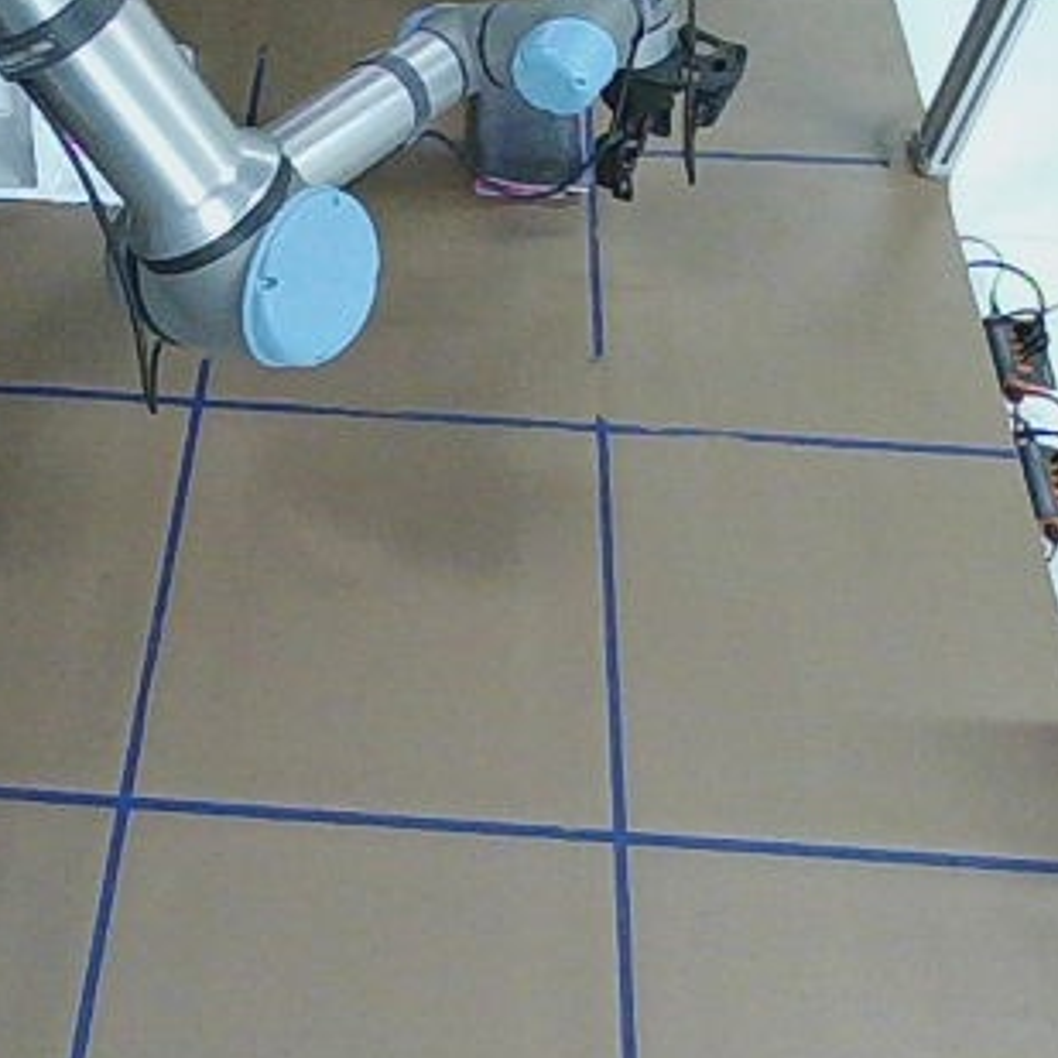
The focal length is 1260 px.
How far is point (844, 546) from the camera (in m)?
1.17
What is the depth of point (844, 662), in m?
1.10
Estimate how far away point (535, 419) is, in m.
1.24
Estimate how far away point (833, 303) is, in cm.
133.9
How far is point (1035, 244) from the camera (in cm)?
152.9
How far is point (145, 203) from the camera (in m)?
0.76
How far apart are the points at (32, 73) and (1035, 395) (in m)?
1.14
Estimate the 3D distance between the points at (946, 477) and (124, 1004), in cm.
87.2
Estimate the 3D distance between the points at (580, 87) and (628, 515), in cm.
39.6
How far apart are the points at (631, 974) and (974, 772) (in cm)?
33.9
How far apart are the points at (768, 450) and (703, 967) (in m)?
0.49
